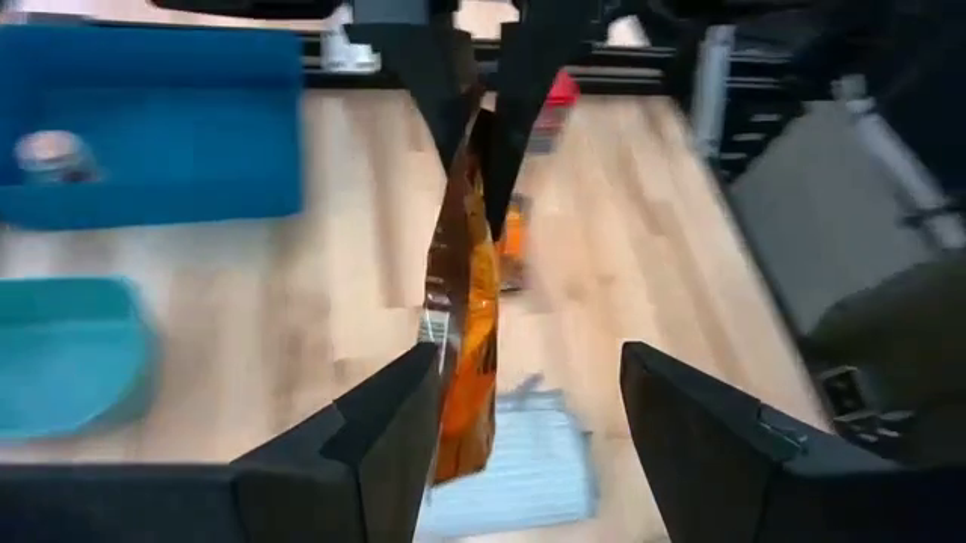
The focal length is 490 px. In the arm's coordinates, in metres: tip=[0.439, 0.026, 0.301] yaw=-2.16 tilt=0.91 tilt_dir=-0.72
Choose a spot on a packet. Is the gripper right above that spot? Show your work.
Packet: pixel (458, 325)
Spot straight below the gripper: (487, 430)
Offset right in the picture ≈ -0.014 m
Offset up in the picture ≈ 0.023 m
Picture right, in the arm's axes = (cos(yaw), sin(yaw)) = (cos(-2.16), sin(-2.16)) = (-0.556, -0.831)
Picture up, in the arm's axes = (-sin(yaw), cos(yaw)) = (0.831, -0.556)
Move = offset right × picture right + offset up × picture up = -0.014 × (-0.556, -0.831) + 0.023 × (0.831, -0.556) = (0.027, -0.001) m
New position = tip + move = (0.439, 0.026) + (0.027, -0.001) = (0.466, 0.025) m
Distance to move = √(0.027² + (-0.001)²) = 0.027 m
Lined up (within 0.02 m)? 0.027 ≥ 0.02, so no
